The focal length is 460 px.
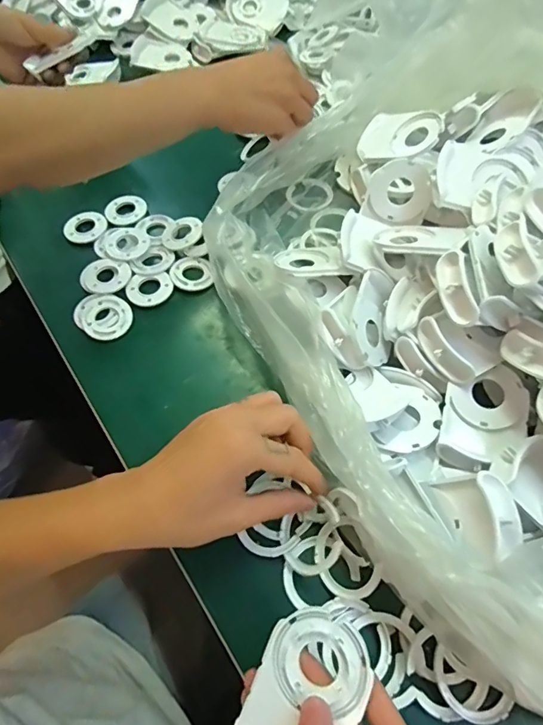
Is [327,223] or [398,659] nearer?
[398,659]

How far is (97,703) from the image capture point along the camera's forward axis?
0.390 metres

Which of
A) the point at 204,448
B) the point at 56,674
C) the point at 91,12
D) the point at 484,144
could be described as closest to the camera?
the point at 204,448

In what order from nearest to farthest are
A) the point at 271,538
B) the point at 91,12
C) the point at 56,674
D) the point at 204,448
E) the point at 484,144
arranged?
the point at 204,448 → the point at 271,538 → the point at 56,674 → the point at 484,144 → the point at 91,12

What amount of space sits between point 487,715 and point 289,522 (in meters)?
0.160

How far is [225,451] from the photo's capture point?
0.891 ft

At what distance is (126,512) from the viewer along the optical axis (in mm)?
274

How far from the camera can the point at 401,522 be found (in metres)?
0.261

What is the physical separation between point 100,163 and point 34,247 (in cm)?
17.3

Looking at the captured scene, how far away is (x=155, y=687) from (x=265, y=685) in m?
0.230

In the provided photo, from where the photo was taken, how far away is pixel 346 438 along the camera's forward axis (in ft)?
0.972

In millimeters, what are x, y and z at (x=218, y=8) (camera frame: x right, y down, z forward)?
(-86, -568, 745)

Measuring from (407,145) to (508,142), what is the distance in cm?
9.0

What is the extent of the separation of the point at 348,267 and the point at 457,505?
0.695ft

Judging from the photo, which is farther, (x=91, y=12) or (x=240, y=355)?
(x=91, y=12)

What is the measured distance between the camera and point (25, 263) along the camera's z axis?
1.606 ft

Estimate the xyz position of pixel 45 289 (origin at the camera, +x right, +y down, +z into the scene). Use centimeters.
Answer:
(-22.4, -7.3, 46.1)

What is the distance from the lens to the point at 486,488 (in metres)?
0.282

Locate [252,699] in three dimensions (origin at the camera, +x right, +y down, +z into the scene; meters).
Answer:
(-0.010, 0.182, 0.251)

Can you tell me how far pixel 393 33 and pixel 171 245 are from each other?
0.369 meters

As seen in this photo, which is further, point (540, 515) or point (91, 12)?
point (91, 12)

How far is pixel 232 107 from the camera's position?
1.349 ft

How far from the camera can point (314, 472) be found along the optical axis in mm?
302
